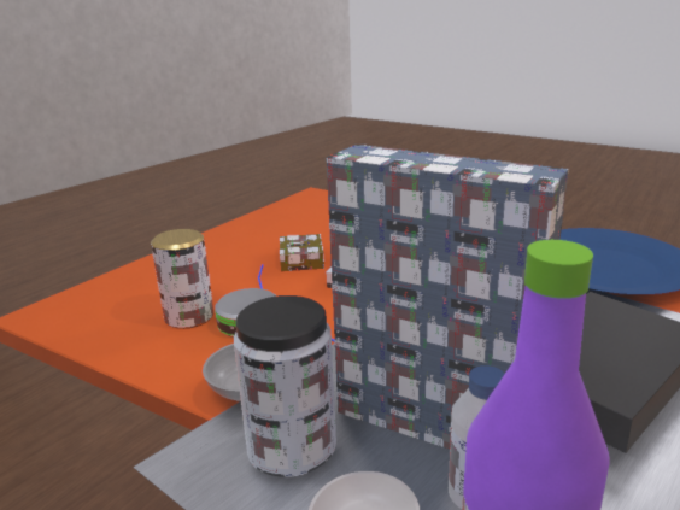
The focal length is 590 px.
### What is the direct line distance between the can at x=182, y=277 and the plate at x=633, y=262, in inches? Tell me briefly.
It's about 28.1 in.

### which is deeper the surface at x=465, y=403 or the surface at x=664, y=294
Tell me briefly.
The surface at x=664, y=294 is more distant.

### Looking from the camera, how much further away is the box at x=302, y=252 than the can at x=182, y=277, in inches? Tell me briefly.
Close to 7.2 in.

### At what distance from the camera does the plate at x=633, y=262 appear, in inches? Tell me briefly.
The plate at x=633, y=262 sits about 37.5 in away.

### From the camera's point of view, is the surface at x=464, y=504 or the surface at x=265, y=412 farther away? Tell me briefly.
The surface at x=265, y=412 is more distant.

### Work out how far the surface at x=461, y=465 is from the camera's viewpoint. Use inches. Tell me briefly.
Depth: 19.4 in.

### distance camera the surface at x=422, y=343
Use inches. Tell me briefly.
Its depth is about 21.6 in.

